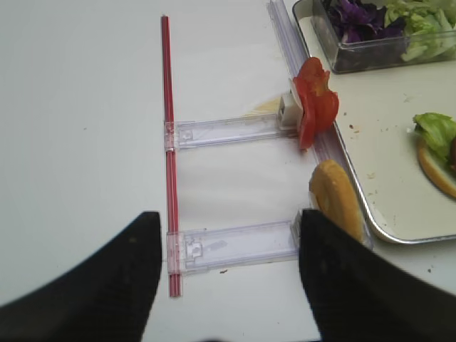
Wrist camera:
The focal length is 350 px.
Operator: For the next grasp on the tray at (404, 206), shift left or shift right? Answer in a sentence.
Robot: The side of the gripper that the tray at (404, 206) is on is the right.
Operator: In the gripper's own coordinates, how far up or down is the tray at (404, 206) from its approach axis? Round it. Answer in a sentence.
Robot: The gripper's vertical error to the tray at (404, 206), expressed in its own frame, is 11 centimeters down.
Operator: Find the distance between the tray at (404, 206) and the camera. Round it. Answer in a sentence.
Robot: Seen from the camera, the tray at (404, 206) lies at a depth of 35 centimeters.
